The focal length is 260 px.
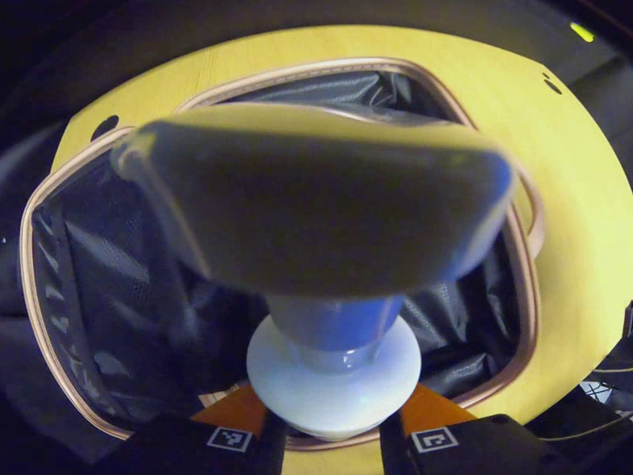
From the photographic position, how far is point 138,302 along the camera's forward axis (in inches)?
6.53

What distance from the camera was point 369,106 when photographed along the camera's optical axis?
20.5 centimetres

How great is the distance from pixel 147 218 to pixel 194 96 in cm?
11.7

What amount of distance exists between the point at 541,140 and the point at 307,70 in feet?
1.143

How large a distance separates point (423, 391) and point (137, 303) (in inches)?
8.37

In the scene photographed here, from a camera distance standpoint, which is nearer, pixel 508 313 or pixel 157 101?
pixel 508 313

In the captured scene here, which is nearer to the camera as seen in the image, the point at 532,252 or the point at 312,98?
the point at 532,252

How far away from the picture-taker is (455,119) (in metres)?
0.153

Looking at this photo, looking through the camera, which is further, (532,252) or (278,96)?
(278,96)

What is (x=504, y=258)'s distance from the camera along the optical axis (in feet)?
0.469

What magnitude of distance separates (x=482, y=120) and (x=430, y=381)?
33.5 cm

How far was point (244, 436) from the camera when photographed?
0.193 ft

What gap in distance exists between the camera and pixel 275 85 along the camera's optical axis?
0.566 feet

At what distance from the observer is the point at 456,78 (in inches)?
10.04

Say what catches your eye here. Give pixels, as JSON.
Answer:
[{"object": "yellow wooden table", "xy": [589, 228]}, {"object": "pale squeeze tube", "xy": [320, 196]}, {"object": "open suitcase", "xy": [90, 283]}]

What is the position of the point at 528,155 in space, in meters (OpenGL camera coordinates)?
(0.276, 0.135, -0.237)

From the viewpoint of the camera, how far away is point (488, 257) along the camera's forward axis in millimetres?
156

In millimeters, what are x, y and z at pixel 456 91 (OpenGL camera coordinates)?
(178, 230, -250)
